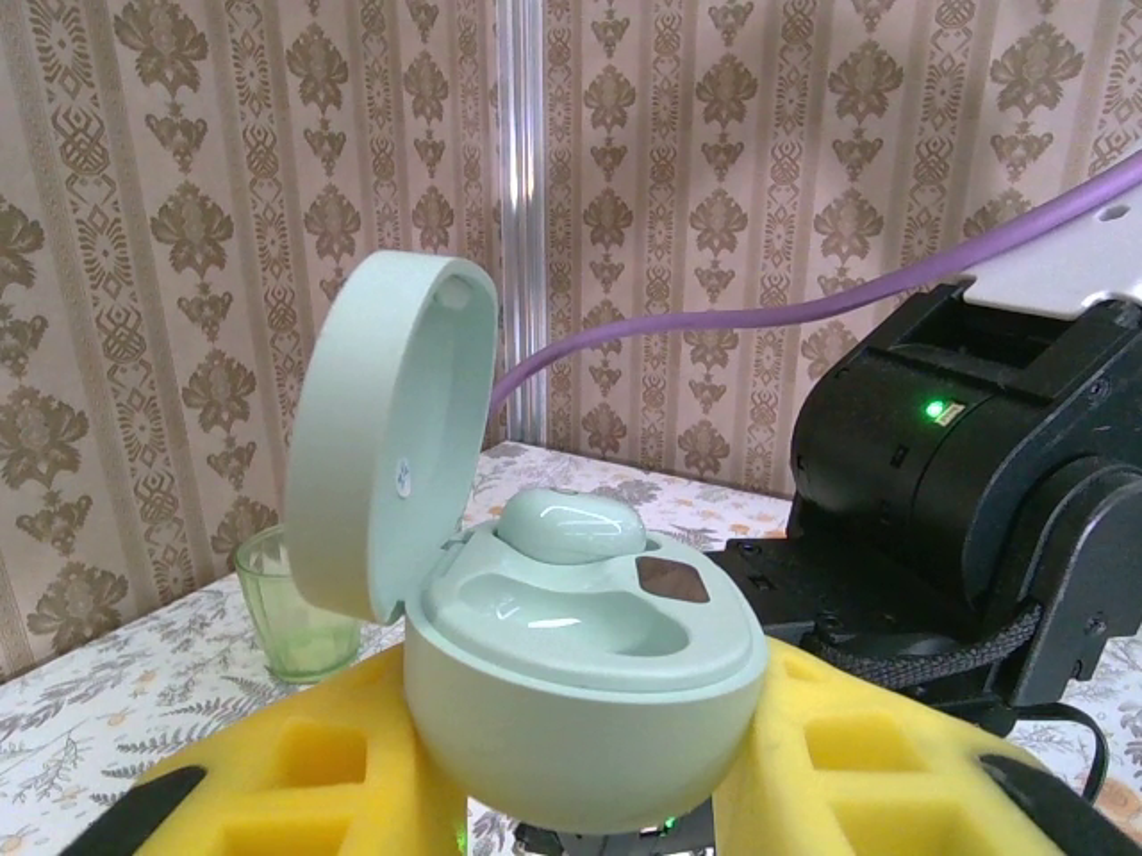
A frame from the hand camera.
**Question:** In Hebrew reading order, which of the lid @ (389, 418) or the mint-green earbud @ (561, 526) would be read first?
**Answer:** The mint-green earbud

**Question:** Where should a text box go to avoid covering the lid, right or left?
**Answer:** Right

